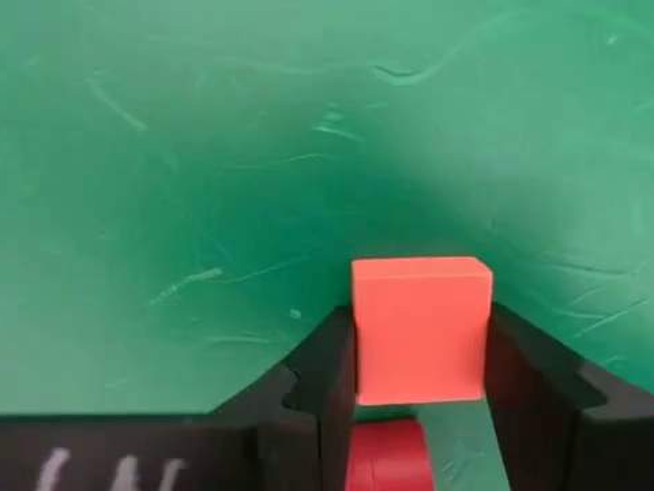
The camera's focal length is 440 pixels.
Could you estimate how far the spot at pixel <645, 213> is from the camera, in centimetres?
10.7
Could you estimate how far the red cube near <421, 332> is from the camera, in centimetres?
9.6
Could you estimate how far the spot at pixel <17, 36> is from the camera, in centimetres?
10.0
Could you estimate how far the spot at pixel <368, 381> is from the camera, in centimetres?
9.9
